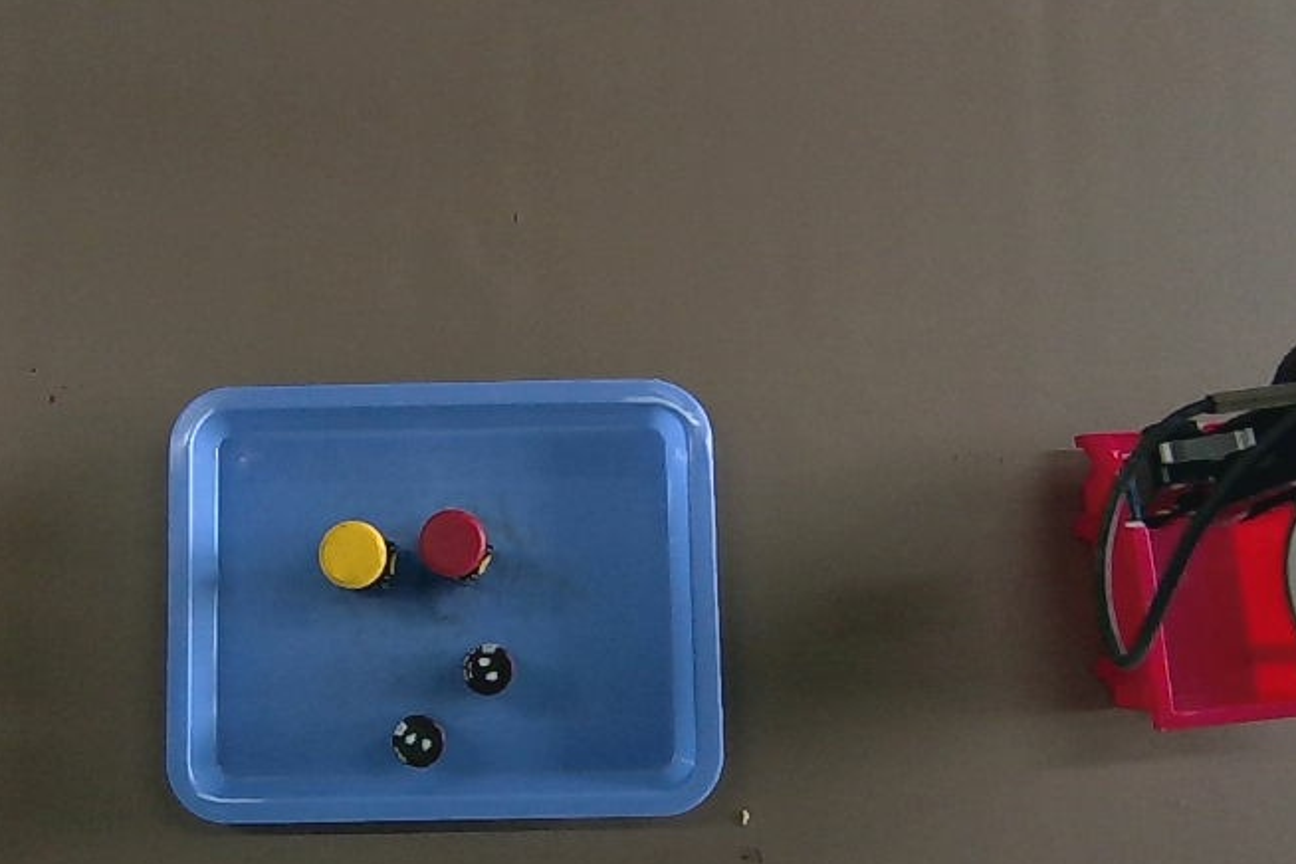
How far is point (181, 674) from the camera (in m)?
0.84
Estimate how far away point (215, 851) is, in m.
0.84
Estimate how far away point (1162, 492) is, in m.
0.58
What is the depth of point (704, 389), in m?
0.86
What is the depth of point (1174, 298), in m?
0.87
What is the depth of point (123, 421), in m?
0.87
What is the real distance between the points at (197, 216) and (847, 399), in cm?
43.6
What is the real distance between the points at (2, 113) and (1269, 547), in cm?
84.5
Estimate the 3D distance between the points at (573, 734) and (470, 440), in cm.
19.4
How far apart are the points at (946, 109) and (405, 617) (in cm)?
48.2
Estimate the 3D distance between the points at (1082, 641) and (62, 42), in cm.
75.8
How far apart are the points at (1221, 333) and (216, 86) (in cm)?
66.9
